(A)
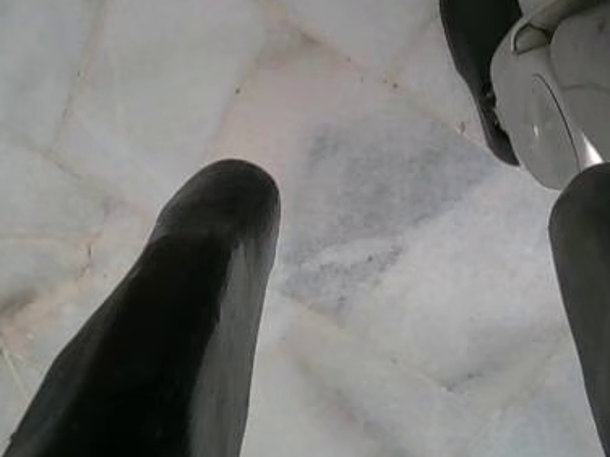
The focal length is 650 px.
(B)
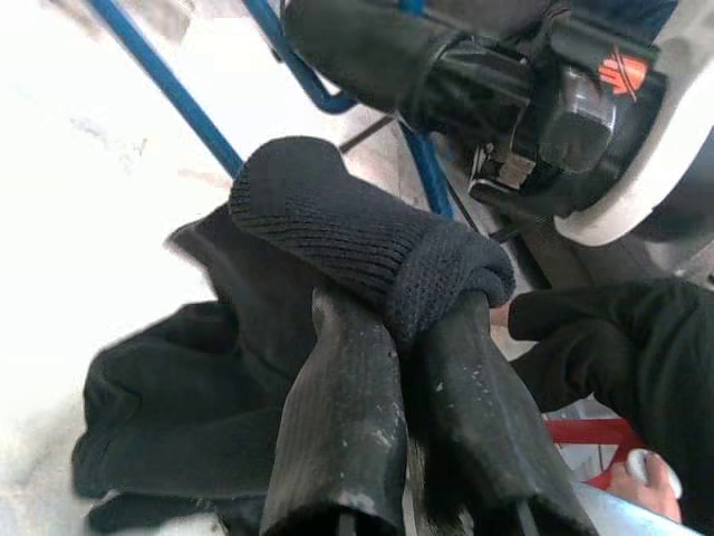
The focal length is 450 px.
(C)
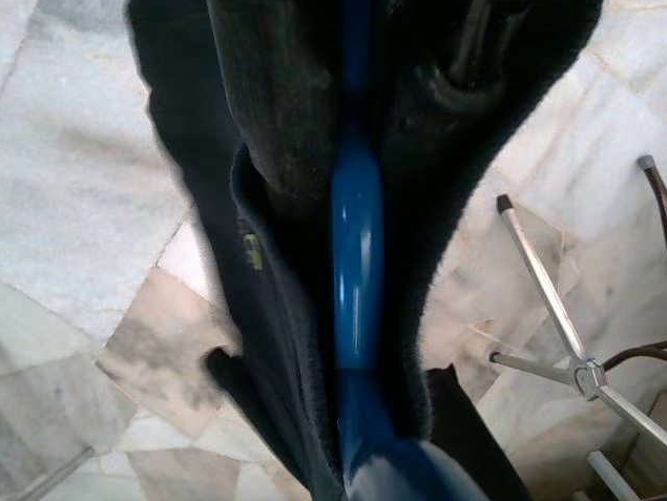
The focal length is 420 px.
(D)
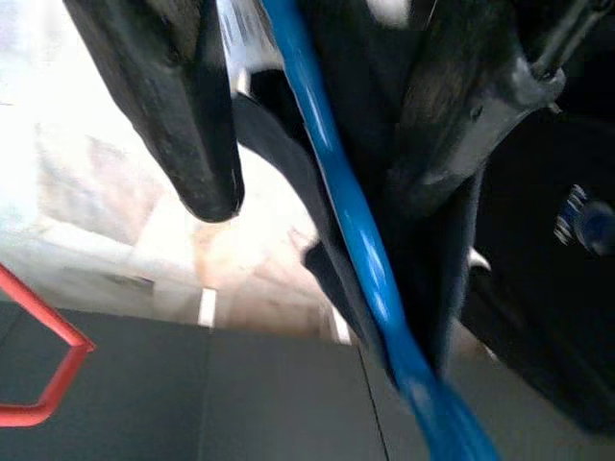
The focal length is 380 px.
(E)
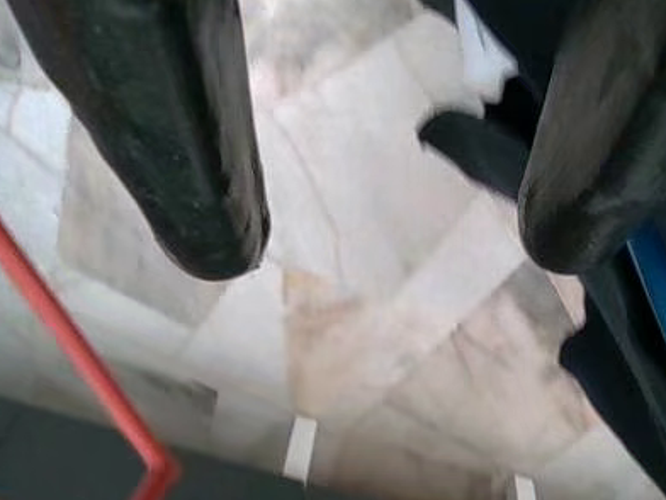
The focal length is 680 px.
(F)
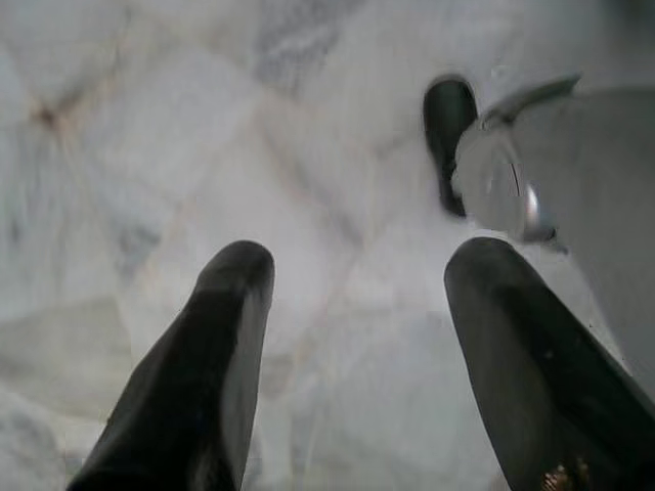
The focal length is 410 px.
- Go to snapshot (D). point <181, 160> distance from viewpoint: 6.9 centimetres.
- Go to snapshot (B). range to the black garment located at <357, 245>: 8.1 centimetres.
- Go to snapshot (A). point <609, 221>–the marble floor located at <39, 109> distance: 65.5 centimetres.
